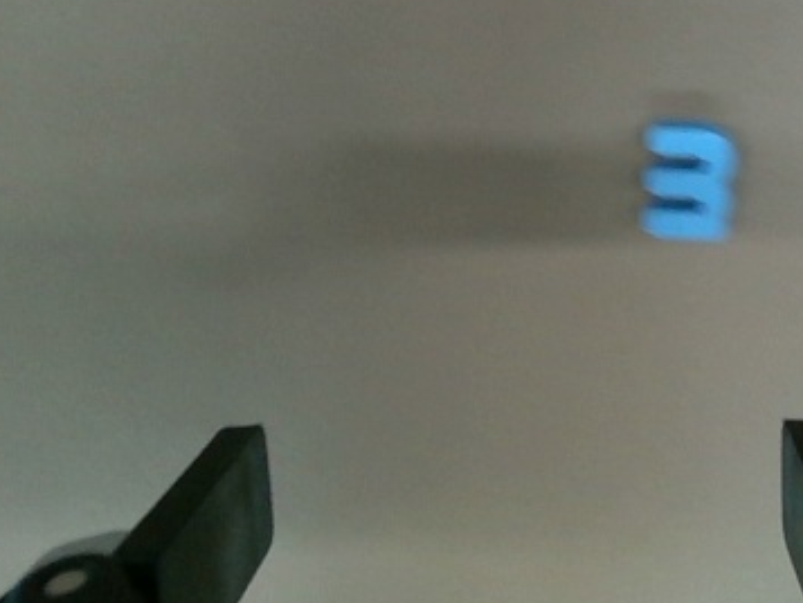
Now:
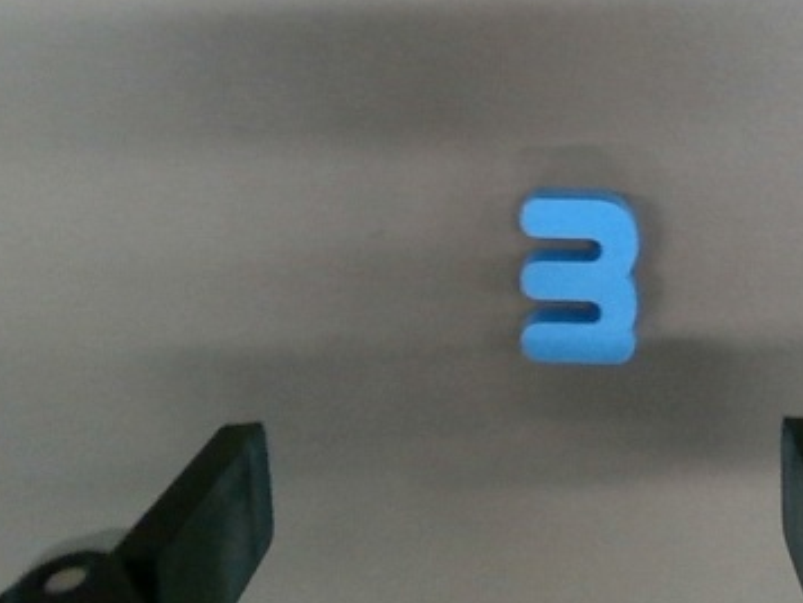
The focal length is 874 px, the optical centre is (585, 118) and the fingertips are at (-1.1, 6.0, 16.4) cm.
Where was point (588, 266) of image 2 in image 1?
[694, 175]
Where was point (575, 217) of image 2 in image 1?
[685, 141]
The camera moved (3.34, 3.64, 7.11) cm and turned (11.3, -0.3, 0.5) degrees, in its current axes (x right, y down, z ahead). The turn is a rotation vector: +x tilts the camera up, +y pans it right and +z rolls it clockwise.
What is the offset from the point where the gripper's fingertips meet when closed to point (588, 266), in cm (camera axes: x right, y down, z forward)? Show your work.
Match in image 1: (694, 175)
Lens distortion: small
With the camera's turn undone = (694, 175) rotated by (-11.3, 0.3, -0.5) degrees = (704, 352)
Shift in x = 704 − 588 = 116 px
Pixels from centre = 704 − 585 = 119 px
Depth = (focal length × move right − pixels from centre × move ahead) / shift = (874 × 3.34 − 119 × 7.11) / 116 = (2919.16 − 846.09) / 116 = 2073.07 / 116 = 17.9 cm
Right of the camera = (x − centre x) × depth / focal length = (588 − 585) × 17.9 / 874 = 0.1 cm
Down from the camera = (y − centre y) × depth / focal length = (266 − 118) × 17.9 / 874 = 3.0 cm
Offset = (right, down, depth) − fingertips = (0.1, 3.0, 17.9) − (-1.1, 6.0, 16.4) = (1.2, -3.0, 1.5) cm
If I closed now, would that point be between the fingertips? no
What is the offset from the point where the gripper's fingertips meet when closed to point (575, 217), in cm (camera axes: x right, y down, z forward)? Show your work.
Match in image 1: (685, 141)
Lens distortion: small
With the camera's turn undone = (685, 141) rotated by (-11.3, 0.3, -0.5) degrees = (693, 316)
Shift in x = 693 − 575 = 118 px
Pixels from centre = 693 − 585 = 108 px
Depth = (focal length × move right − pixels from centre × move ahead) / shift = (874 × 3.34 − 108 × 7.11) / 118 = (2919.16 − 767.88) / 118 = 2151.28 / 118 = 18.2 cm
Right of the camera = (x − centre x) × depth / focal length = (575 − 585) × 18.2 / 874 = -0.2 cm
Down from the camera = (y − centre y) × depth / focal length = (217 − 118) × 18.2 / 874 = 2.1 cm
Offset = (right, down, depth) − fingertips = (-0.2, 2.1, 18.2) − (-1.1, 6.0, 16.4) = (0.9, -3.9, 1.8) cm
If I closed now, would that point be between the fingertips? no
